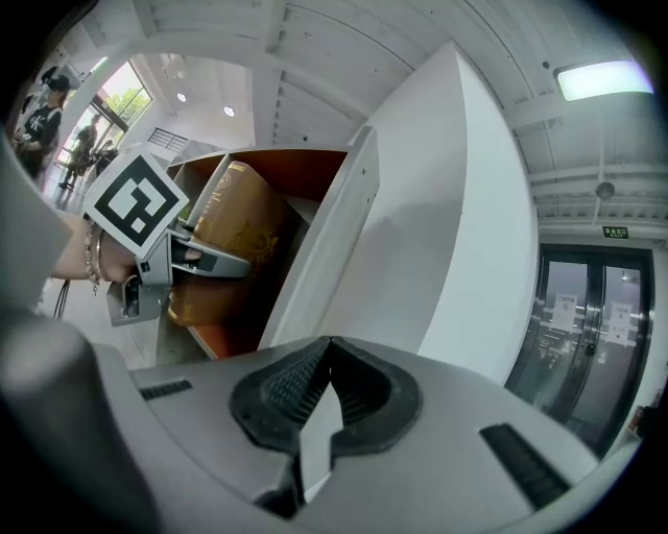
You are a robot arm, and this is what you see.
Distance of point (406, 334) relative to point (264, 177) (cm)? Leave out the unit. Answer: 35.4
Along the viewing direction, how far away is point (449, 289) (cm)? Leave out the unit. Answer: 15.2
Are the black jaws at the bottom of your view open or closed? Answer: Mostly closed, with the tips together.
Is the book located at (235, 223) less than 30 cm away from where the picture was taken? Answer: Yes
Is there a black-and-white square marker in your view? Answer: Yes, there is one on the left side of the view.
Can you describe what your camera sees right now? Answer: I'm in a bright indoor space with white walls and a white ceiling, and there are dark double doors on the right. On the left, a hand wearing bracelets works a second gripper with a black-and-white square marker, which is at a brown, book-like object in an open white compartment with a reddish-brown interior. A couple of people are in the background near a window.
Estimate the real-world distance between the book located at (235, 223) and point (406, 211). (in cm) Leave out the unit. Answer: 25.9
